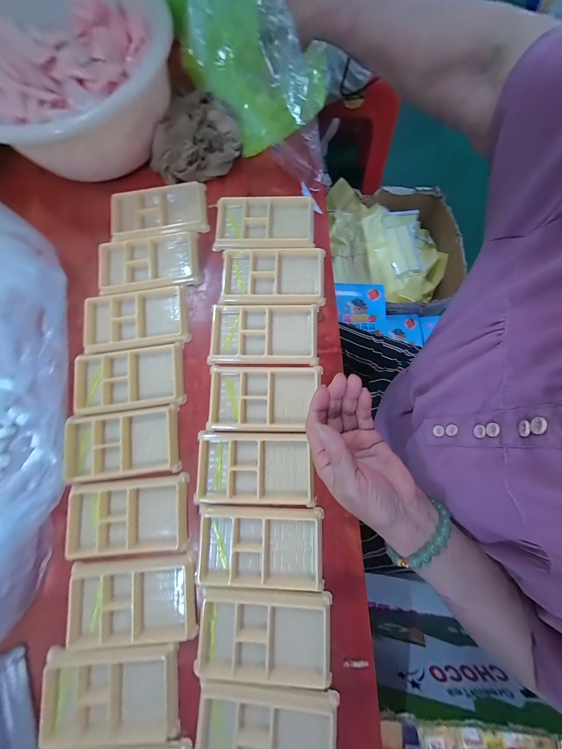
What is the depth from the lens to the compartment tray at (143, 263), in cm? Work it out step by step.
Edge pixels: (98, 268), (198, 256)
Real span parallel to the image plane: about 14.0 cm
Span in the image = sqrt((198 - 98)^2 + (268 - 256)^2) = 101 px
Focal length: about 240 px
Depth = focal length * real span / span in the image = 240 * 14.0 / 101 = 33.3 cm
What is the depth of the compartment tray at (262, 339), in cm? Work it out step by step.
Edge pixels: (210, 334), (317, 335)
Real span parallel to the image plane: about 13.5 cm
Span in the image = sqrt((317 - 210)^2 + (335 - 334)^2) = 107 px
Depth = focal length * real span / span in the image = 240 * 13.5 / 107 = 30.3 cm
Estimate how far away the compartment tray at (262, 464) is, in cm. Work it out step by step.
Edge pixels: (197, 466), (313, 470)
Real span parallel to the image plane: about 13.4 cm
Span in the image = sqrt((313 - 197)^2 + (470 - 466)^2) = 116 px
Depth = focal length * real span / span in the image = 240 * 13.4 / 116 = 27.7 cm
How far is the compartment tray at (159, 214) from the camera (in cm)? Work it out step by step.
Edge pixels: (110, 214), (206, 206)
Real span parallel to the image plane: about 13.7 cm
Span in the image = sqrt((206 - 110)^2 + (214 - 206)^2) = 96 px
Depth = focal length * real span / span in the image = 240 * 13.7 / 96 = 34.2 cm
